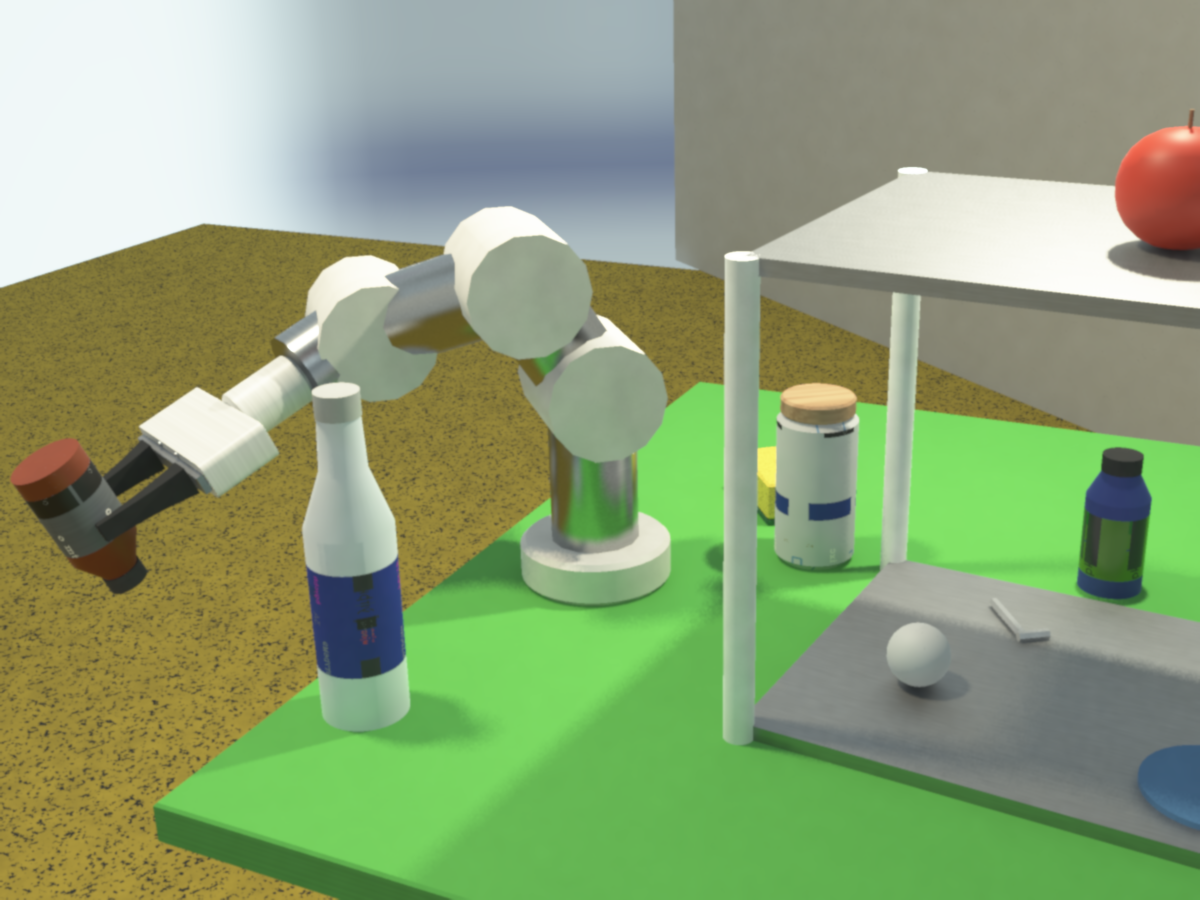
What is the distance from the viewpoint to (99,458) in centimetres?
406.2

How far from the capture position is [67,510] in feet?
3.405

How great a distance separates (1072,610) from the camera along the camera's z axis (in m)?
1.102

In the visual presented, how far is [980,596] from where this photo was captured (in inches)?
44.37

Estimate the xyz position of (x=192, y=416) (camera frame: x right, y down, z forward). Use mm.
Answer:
(-308, -25, 1119)

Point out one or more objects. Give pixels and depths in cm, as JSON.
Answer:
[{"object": "jar", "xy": [816, 476], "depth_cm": 116.5}]

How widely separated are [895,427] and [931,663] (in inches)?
8.92

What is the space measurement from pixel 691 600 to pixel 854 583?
133 mm

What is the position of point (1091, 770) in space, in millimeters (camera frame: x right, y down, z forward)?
(301, 196, 908)

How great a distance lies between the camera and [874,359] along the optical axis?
4.693m

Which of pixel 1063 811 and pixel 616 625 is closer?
pixel 1063 811

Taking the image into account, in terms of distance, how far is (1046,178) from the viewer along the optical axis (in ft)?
13.224

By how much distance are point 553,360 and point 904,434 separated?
10.99 inches

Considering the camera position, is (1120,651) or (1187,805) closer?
(1187,805)

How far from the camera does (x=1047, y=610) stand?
43.43 inches

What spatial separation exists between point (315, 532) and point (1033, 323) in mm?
3551

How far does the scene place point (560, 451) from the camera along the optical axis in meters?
1.140

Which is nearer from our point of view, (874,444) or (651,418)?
(651,418)
